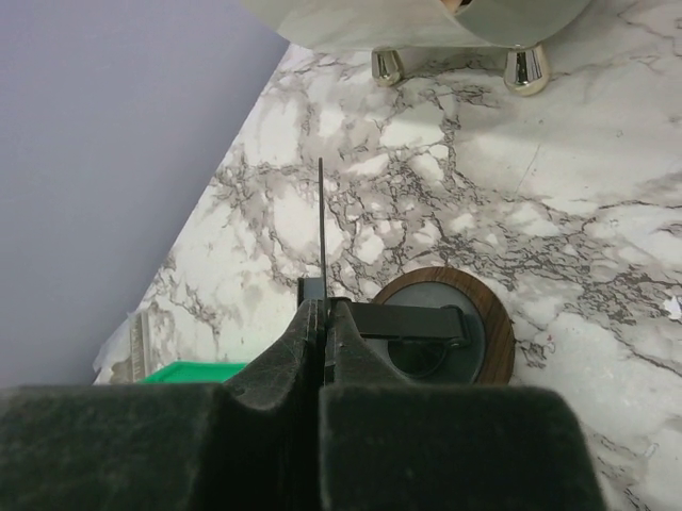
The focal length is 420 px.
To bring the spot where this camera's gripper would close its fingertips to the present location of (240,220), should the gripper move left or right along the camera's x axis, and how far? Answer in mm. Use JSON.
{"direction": "left", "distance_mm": 100}

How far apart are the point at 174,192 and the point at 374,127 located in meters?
0.318

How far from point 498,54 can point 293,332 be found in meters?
0.262

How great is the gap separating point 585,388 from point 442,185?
0.145 m

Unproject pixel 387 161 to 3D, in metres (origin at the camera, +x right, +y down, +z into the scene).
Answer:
(0.032, -0.074, 0.316)

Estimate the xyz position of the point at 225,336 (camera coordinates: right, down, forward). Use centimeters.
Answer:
(-10.5, 6.9, 36.8)

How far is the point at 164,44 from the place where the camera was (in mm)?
474

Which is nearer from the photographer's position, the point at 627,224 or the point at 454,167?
the point at 627,224

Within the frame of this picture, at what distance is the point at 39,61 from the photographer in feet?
1.370

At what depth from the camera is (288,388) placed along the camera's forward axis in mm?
75

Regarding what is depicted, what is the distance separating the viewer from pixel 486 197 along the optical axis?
24.8cm

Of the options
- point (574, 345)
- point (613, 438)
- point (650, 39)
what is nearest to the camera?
point (613, 438)

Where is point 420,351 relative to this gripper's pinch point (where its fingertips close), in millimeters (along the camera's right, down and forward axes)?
(46, 30, 73)

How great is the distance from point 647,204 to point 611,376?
3.19 inches

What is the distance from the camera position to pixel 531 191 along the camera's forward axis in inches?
9.10

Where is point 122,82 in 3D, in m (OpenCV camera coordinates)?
(-0.250, -0.198, 0.464)

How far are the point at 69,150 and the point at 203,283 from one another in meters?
0.219

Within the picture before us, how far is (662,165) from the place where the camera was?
0.633 ft

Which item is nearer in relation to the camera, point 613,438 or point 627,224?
point 613,438

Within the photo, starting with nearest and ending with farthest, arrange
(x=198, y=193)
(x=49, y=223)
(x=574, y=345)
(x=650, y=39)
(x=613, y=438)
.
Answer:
(x=613, y=438)
(x=574, y=345)
(x=650, y=39)
(x=49, y=223)
(x=198, y=193)

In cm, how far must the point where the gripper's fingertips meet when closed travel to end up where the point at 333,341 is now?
4.5

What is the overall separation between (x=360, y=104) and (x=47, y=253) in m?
0.403

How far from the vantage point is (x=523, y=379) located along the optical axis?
0.650ft

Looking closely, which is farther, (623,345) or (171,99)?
(171,99)

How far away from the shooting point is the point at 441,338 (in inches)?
7.82

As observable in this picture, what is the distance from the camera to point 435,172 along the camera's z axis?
28.0 cm

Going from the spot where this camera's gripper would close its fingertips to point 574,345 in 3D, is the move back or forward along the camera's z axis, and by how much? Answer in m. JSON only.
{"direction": "forward", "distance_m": 0.040}
